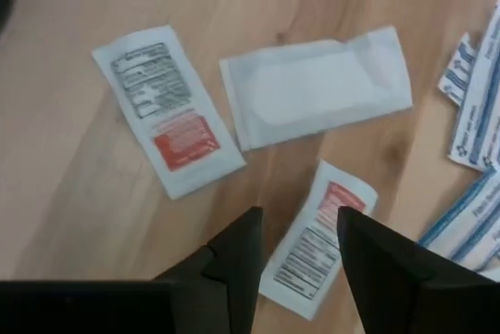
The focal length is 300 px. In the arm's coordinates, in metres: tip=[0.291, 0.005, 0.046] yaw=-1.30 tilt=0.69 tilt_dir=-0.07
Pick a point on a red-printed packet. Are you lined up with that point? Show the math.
Red-printed packet: pixel (315, 243)
Spot straight below the gripper: (288, 227)
Gap right in the image ≈ 0.012 m
Gap up in the image ≈ -0.006 m
Image right, in the arm's axes = (cos(yaw), sin(yaw)) = (cos(-1.30), sin(-1.30)) = (0.267, -0.964)
Image up, in the arm's axes = (-sin(yaw), cos(yaw)) = (0.964, 0.267)
Move = gap right * image right + gap up * image up = 0.012 * (0.267, -0.964) + (-0.006) * (0.964, 0.267) = (-0.003, -0.013) m
Target = tip + move = (0.291, 0.005) + (-0.003, -0.013) = (0.288, -0.008) m
Length of the move = sqrt((-0.003)^2 + (-0.013)^2) = 0.013 m
Lined up (within 0.02 m)? 0.013 < 0.02, so yes
